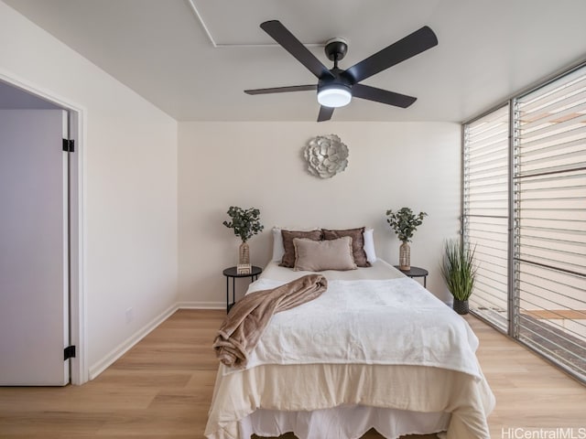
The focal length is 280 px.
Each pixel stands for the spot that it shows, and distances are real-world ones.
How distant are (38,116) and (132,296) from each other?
5.62 ft

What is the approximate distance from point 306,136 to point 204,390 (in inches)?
118

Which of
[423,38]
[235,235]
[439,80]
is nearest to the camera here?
[423,38]

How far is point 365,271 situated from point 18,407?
2.91m

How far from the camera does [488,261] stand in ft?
11.2

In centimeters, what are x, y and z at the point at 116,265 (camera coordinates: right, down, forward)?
(-161, 42, 255)

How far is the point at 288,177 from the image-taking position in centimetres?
372

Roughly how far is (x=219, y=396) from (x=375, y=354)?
0.88 m

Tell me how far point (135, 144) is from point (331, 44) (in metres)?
2.14

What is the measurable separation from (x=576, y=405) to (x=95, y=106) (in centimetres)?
423

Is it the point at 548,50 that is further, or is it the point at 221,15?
the point at 548,50

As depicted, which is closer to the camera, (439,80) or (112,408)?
(112,408)

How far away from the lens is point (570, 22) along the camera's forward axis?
68.7 inches

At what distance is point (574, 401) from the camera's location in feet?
6.44

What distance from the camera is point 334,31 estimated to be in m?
1.79

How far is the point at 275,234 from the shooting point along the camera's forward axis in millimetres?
3492

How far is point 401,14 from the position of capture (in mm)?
1657

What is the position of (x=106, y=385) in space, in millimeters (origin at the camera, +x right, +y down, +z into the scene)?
(-1427, 1272, 2137)

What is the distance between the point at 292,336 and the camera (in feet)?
5.18

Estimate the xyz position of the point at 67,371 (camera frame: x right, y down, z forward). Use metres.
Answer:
(-1.72, 1.16, 2.13)

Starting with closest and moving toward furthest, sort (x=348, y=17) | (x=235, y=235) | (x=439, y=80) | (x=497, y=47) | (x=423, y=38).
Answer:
(x=423, y=38), (x=348, y=17), (x=497, y=47), (x=439, y=80), (x=235, y=235)

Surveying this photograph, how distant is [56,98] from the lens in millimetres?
1926

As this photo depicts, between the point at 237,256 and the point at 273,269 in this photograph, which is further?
the point at 237,256
